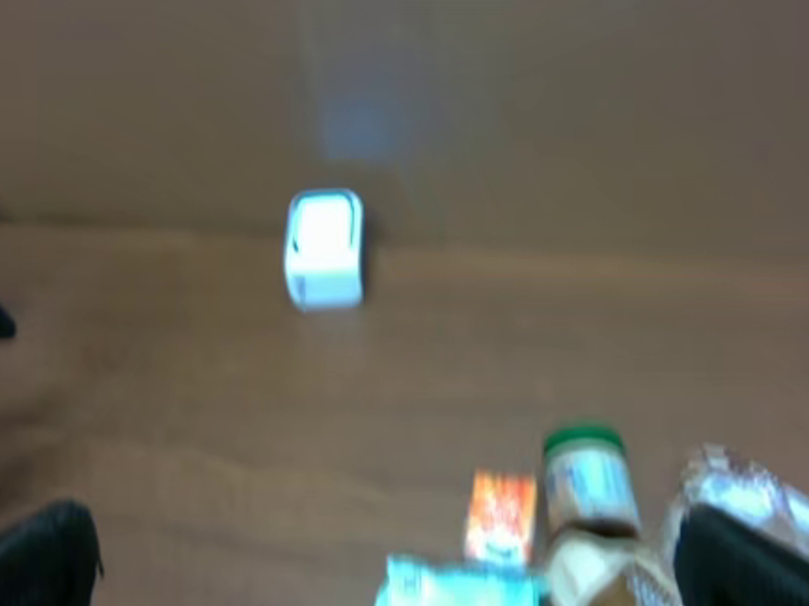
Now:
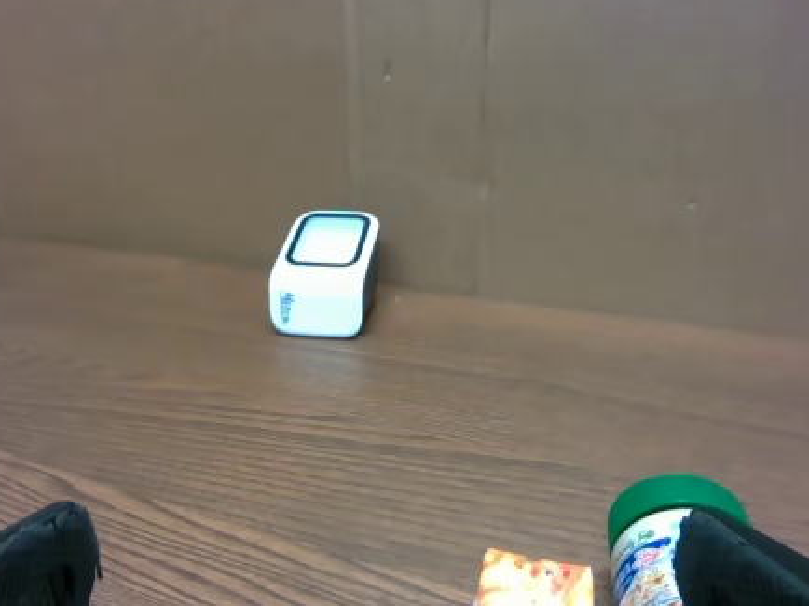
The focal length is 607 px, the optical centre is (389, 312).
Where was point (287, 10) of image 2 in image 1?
[251, 24]
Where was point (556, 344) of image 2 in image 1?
[509, 287]
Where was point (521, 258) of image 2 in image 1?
[477, 212]
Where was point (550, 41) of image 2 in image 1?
[483, 48]
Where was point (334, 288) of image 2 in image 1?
[336, 268]
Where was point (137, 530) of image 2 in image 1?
[254, 488]
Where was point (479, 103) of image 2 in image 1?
[430, 97]
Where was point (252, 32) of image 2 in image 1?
[221, 44]
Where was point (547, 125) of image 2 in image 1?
[487, 113]
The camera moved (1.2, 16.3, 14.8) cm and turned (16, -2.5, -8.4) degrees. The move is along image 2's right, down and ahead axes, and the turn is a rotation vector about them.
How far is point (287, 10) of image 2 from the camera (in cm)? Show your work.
Match in image 1: (251, 24)
Lens distortion: small
With the camera's turn undone = (251, 24) rotated by (-16, 2.5, 8.4) degrees = (317, 199)
Disparity in y = 199 - 10 = 189 px
Pixels from centre = 199 - 312 = -113 px
Depth = (focal length × move down - pixels from centre × move ahead) / disparity = (607 × 16.3 - (-113) × 14.8) / 189 = (9894.1 - (-1672.4)) / 189 = 11566.5 / 189 = 61.2 cm
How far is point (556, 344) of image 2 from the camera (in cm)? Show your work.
Match in image 1: (509, 287)
Lens distortion: small
With the camera's turn undone = (509, 287) rotated by (-16, 2.5, 8.4) degrees = (531, 480)
Disparity in y = 480 - 344 = 136 px
Pixels from centre = 480 - 312 = 168 px
Depth = (focal length × move down - pixels from centre × move ahead) / disparity = (607 × 16.3 - 168 × 14.8) / 136 = (9894.1 - 2486.4) / 136 = 7407.7 / 136 = 54.5 cm
